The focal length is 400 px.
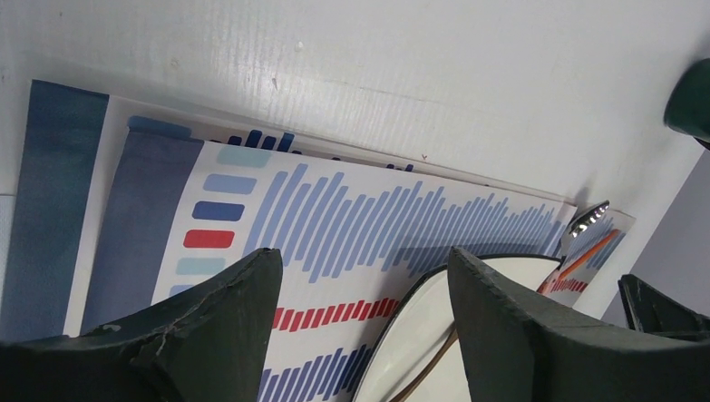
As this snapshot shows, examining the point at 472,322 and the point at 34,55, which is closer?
the point at 472,322

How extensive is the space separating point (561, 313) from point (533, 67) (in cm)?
24.3

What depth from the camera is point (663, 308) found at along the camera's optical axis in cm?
43.3

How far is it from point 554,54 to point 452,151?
108mm

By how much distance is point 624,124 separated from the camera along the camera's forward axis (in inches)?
15.43

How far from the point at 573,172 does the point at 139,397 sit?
0.406 metres

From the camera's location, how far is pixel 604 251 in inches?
19.95

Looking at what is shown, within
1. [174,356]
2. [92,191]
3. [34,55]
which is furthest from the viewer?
[92,191]

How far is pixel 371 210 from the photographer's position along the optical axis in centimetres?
24.8

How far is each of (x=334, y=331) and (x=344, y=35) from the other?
198 millimetres

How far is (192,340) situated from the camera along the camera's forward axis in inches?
3.02

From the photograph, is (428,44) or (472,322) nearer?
(472,322)

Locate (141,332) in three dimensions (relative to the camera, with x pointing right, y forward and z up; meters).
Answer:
(-0.038, 0.070, -0.023)

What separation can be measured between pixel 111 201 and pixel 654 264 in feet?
2.801

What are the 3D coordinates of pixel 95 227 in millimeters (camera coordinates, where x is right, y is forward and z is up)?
(-109, 168, -11)

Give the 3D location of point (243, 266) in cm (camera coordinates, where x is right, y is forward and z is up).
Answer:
(-3.3, 11.9, -2.0)

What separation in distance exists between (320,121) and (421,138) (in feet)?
0.244

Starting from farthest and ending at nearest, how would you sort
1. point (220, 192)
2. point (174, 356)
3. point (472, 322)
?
point (220, 192) > point (472, 322) > point (174, 356)

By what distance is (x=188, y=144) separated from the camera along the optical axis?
0.551 feet

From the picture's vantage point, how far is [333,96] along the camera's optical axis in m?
0.202

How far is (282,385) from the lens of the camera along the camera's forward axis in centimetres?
27.9

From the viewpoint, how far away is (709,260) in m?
0.635

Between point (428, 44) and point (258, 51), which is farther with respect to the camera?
point (428, 44)
